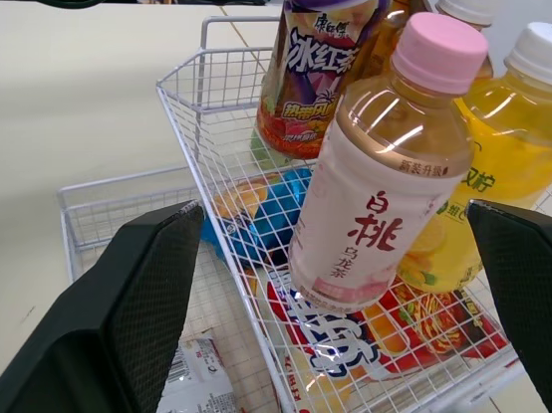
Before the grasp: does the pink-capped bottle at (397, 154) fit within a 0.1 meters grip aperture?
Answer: Yes.
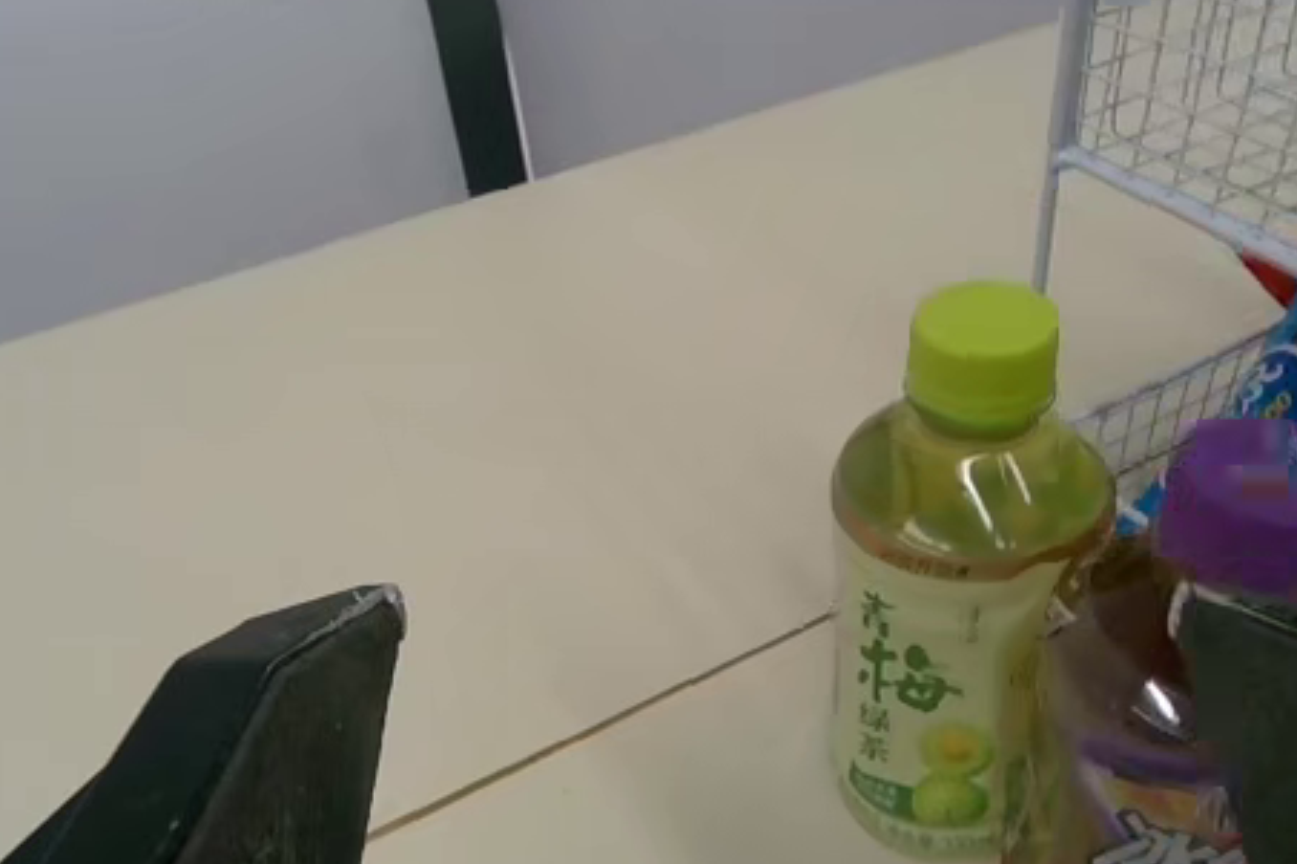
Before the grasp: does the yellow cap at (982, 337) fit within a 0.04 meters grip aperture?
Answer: Yes.
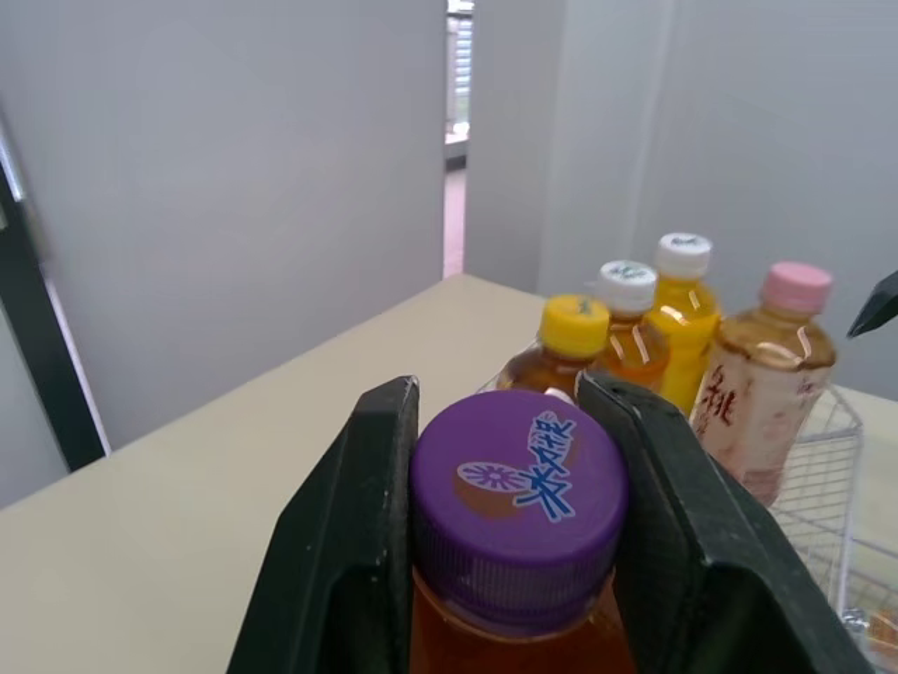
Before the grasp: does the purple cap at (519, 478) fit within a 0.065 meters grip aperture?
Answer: Yes.
